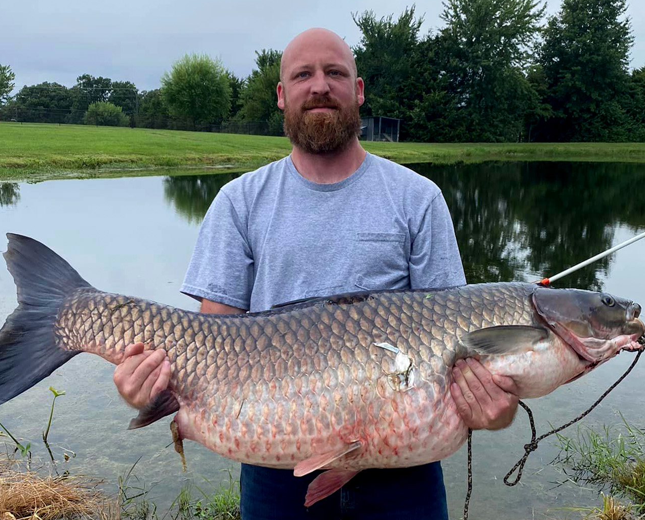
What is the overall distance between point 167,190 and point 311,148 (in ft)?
62.3

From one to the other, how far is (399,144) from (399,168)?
47820mm

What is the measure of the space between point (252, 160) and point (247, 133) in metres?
33.3

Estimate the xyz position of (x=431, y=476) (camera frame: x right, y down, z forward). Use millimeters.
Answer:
(426, 847, 2480)

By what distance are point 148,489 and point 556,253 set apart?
10891 millimetres

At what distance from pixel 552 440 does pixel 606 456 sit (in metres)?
0.61

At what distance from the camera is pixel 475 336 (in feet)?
7.53

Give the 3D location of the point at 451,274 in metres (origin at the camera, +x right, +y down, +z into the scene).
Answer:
(0.54, 0.06, 2.65)

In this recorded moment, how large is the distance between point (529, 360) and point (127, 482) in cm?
366

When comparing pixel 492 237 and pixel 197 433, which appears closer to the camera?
pixel 197 433

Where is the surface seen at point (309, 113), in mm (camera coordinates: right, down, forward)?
(-52, -609, 2682)

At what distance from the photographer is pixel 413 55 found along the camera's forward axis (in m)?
57.1

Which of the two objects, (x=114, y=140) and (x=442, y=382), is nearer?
(x=442, y=382)

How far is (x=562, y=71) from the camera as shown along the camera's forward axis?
196ft

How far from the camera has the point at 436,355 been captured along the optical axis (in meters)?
2.30

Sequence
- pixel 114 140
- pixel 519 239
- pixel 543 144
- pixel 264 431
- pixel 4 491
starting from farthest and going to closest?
1. pixel 543 144
2. pixel 114 140
3. pixel 519 239
4. pixel 4 491
5. pixel 264 431

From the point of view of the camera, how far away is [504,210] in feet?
64.6

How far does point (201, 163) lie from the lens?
100 feet

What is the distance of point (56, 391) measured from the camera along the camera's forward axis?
618 centimetres

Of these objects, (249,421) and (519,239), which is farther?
(519,239)

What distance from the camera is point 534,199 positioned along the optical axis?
22.5 meters

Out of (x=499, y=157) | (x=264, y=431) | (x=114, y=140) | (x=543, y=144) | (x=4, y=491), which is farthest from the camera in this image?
(x=543, y=144)

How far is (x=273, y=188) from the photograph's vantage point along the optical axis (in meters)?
2.71
